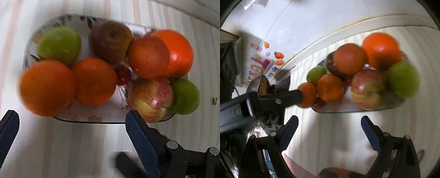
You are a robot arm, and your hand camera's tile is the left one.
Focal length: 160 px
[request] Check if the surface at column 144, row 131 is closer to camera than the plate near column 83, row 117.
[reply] Yes.
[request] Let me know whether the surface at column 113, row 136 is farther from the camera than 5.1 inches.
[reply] Yes.
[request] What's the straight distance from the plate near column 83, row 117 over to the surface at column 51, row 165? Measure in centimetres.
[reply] Looks like 9.2 centimetres.
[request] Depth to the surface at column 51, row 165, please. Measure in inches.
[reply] Roughly 8.4 inches from the viewpoint.
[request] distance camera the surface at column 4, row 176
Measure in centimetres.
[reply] Around 18.4 centimetres.
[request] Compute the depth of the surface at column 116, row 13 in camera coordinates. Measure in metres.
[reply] The camera is 0.281 metres from the surface at column 116, row 13.
